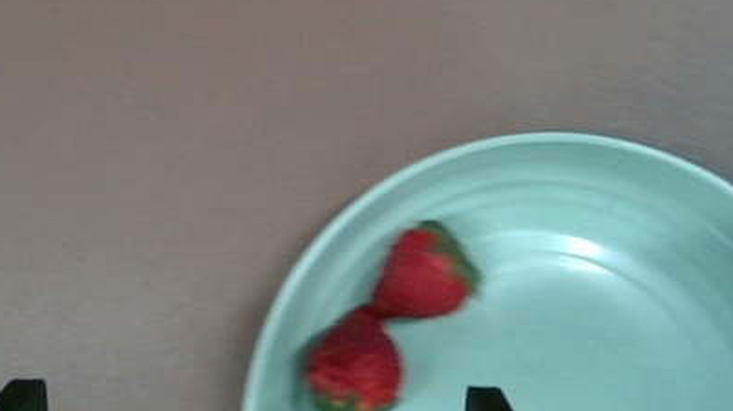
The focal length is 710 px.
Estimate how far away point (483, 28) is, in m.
0.27
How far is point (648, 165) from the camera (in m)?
0.23
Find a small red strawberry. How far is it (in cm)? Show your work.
Location: (355, 360)
Opposite edges: (318, 410), (390, 339)
Apparent size = √((390 - 318)² + (410 - 339)²) = 101 px
Physical size ≈ 3.2 cm
Depth = focal length · physical size / apparent size = 710 · 3.2 / 101 = 22.5 cm
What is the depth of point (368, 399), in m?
0.22
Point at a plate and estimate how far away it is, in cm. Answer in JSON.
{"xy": [680, 355], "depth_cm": 23.8}
